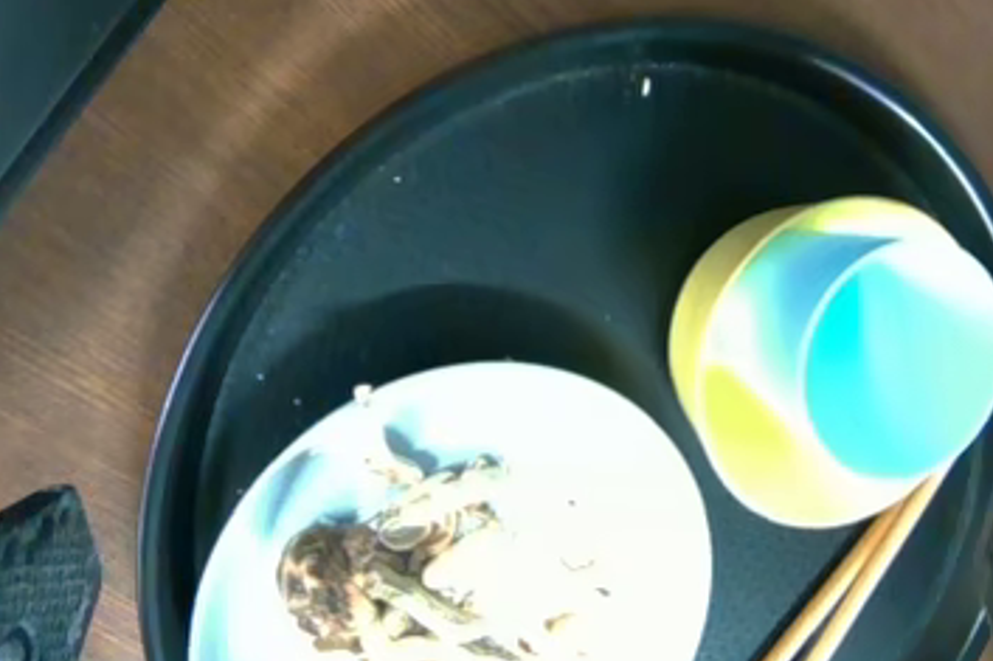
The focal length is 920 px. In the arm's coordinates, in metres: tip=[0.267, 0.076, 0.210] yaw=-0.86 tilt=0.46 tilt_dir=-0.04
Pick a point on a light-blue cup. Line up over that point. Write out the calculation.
Light-blue cup: at (876, 338)
Where the gripper would land: (332, 231)
Gap right in the image ≈ 0.187 m
Gap up in the image ≈ -0.041 m
Image right, in the arm's axes = (cos(yaw), sin(yaw)) = (cos(-0.86), sin(-0.86)) = (0.652, -0.758)
Image up, in the arm's axes = (-sin(yaw), cos(yaw)) = (0.758, 0.652)
Move = gap right · image right + gap up · image up = 0.187 · (0.652, -0.758) + (-0.041) · (0.758, 0.652) = (0.091, -0.168) m
New position = tip + move = (0.267, 0.076) + (0.091, -0.168) = (0.358, -0.092) m
Distance to move = √(0.091² + (-0.168)²) = 0.191 m
Already lined up (within 0.02 m)? 0.191 ≥ 0.02, so no
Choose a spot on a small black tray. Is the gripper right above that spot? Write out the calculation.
Small black tray: at (496, 232)
Where the gripper would land: (332, 231)
Gap right in the image ≈ 0.057 m
Gap up in the image ≈ -0.003 m
Image right, in the arm's axes = (cos(yaw), sin(yaw)) = (cos(-0.86), sin(-0.86)) = (0.652, -0.758)
Image up, in the arm's axes = (-sin(yaw), cos(yaw)) = (0.758, 0.652)
Move = gap right · image right + gap up · image up = 0.057 · (0.652, -0.758) + (-0.003) · (0.758, 0.652) = (0.035, -0.045) m
New position = tip + move = (0.267, 0.076) + (0.035, -0.045) = (0.302, 0.031) m
Distance to move = √(0.035² + (-0.045)²) = 0.057 m
Lined up (within 0.02 m)? 0.057 ≥ 0.02, so no
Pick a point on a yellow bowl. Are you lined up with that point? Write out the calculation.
Yellow bowl: at (777, 471)
Where the gripper would land: (332, 231)
Gap right in the image ≈ 0.138 m
Gap up in the image ≈ -0.078 m
Image right, in the arm's axes = (cos(yaw), sin(yaw)) = (cos(-0.86), sin(-0.86)) = (0.652, -0.758)
Image up, in the arm's axes = (-sin(yaw), cos(yaw)) = (0.758, 0.652)
Move = gap right · image right + gap up · image up = 0.138 · (0.652, -0.758) + (-0.078) · (0.758, 0.652) = (0.031, -0.155) m
New position = tip + move = (0.267, 0.076) + (0.031, -0.155) = (0.298, -0.079) m
Distance to move = √(0.031² + (-0.155)²) = 0.158 m
Lined up (within 0.02 m)? 0.158 ≥ 0.02, so no
